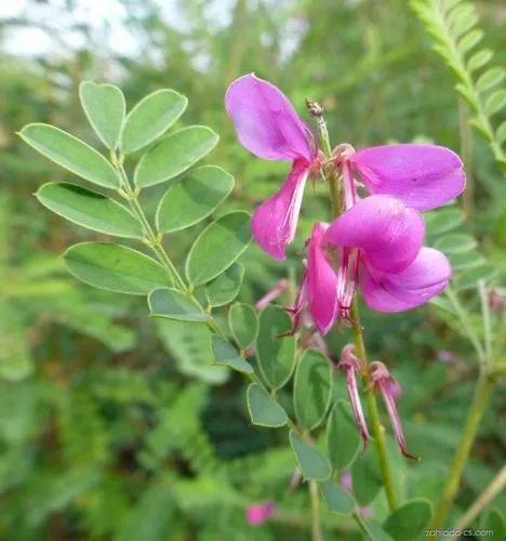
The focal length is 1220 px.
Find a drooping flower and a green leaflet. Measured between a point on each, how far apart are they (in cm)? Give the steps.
Drooping flower: at (273, 143), depth: about 16.2 cm
Green leaflet: at (89, 209), depth: about 17.1 cm
Offset across the image: about 2.7 cm
Depth offset = 17.1 - 16.2 = 0.9 cm
Straight-line distance = sqrt(offset across the image^2 + depth offset^2) = sqrt(2.7^2 + 0.9^2) = 2.8 cm
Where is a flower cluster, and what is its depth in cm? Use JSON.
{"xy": [358, 227], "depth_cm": 15.1}
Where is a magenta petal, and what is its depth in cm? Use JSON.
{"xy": [412, 173], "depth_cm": 15.8}
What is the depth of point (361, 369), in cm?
17.0
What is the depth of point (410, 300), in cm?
16.2
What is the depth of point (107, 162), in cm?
17.7
